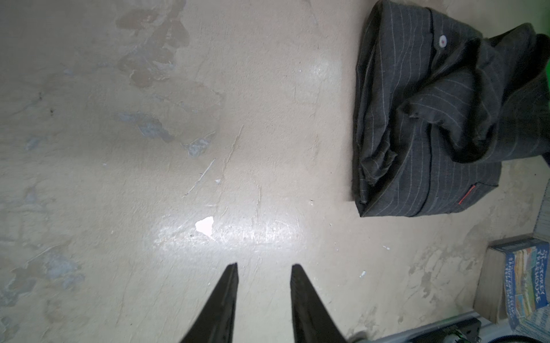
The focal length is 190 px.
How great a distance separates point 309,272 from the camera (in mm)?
233

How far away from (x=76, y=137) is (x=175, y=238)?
0.105m

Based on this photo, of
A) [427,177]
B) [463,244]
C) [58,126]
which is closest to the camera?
[58,126]

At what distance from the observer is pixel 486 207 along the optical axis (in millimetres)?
350

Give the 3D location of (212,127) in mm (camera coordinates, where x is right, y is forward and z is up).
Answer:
(-46, 172, 32)

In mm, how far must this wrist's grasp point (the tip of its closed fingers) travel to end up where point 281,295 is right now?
160

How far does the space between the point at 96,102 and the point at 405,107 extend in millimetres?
275

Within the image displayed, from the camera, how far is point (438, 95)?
19.6cm

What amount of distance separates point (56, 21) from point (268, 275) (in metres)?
0.266

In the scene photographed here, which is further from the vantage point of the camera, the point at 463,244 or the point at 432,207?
the point at 463,244

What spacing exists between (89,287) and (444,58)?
1.329ft

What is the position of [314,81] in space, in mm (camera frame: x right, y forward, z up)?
(53, 198, 82)

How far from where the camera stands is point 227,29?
0.164 metres

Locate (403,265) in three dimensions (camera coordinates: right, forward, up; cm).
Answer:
(21.5, 29.3, -14.3)

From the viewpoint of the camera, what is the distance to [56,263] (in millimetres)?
148

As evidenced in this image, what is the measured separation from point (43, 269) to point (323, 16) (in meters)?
0.316

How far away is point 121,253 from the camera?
16.2 cm

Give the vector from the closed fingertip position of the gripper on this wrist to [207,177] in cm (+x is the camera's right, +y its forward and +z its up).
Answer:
(-5.1, 8.2, 4.1)

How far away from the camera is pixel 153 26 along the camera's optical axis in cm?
14.6

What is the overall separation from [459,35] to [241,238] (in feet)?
1.052

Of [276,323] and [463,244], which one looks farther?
[463,244]

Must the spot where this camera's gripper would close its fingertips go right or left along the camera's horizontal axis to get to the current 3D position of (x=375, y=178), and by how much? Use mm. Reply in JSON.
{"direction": "right", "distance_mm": 119}

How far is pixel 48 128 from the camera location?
0.135m

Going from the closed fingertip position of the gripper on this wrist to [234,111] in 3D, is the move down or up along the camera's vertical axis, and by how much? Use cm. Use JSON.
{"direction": "up", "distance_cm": 9.7}

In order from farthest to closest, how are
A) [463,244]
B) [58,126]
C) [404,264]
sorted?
[463,244] > [404,264] > [58,126]

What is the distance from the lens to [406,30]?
0.190 meters

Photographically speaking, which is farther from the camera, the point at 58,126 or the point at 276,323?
the point at 276,323
